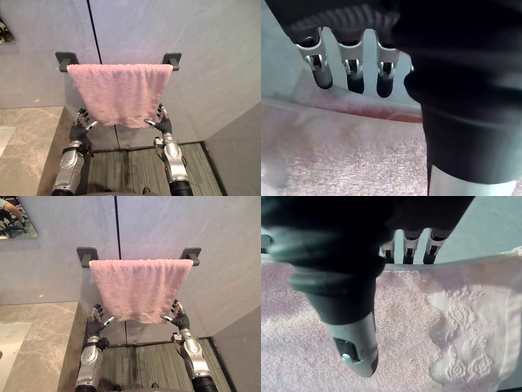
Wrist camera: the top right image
pixel 442,165 distance from viewpoint	0.075m
distance camera to the towel at 342,174	0.156m
depth to pixel 349,0	0.074m
closer to viewer pixel 364,178 vs pixel 473,154	Pixel 473,154
distance from camera to pixel 518,174	0.070m
estimated depth of pixel 468,136	0.064m
pixel 427,106 distance to camera	0.070m
